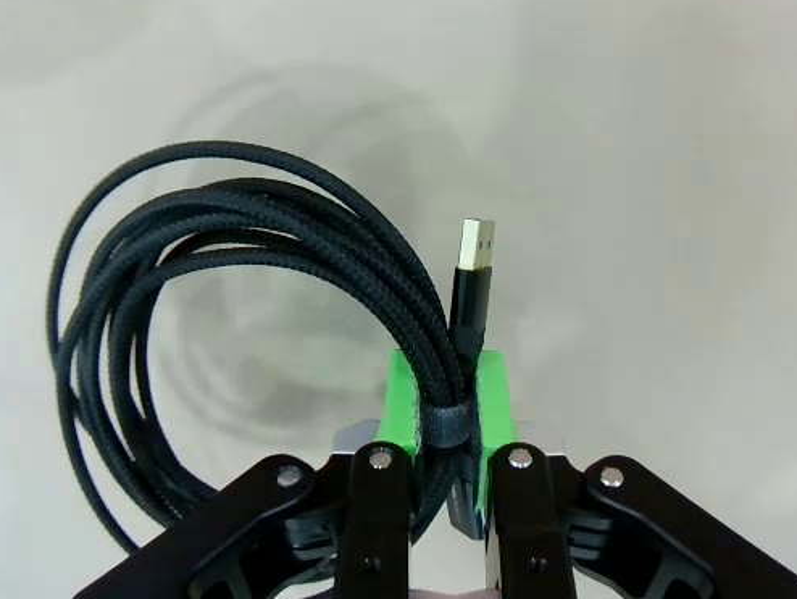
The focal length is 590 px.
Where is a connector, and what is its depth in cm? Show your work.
Position in the image: (476, 231)
Opposite edges: (473, 269), (478, 220)
Size in the image = sqrt((478 - 473)**2 + (269 - 220)**2) = 49 px
Real size ~ 1.2 cm
Distance from the camera = focal length * real size / size in the image = 590 * 1.2 / 49 = 14.4 cm
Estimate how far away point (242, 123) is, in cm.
18.1
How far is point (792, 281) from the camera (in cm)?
18.4
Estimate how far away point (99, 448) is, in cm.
15.0
